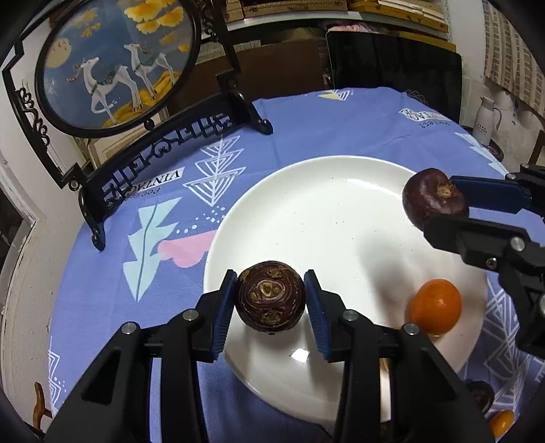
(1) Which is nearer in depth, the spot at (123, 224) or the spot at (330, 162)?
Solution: spot at (330, 162)
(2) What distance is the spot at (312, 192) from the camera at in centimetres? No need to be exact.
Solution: 23
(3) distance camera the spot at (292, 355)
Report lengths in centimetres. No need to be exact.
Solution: 14
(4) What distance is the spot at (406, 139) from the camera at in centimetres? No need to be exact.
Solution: 28
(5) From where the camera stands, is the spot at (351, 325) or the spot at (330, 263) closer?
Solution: spot at (351, 325)
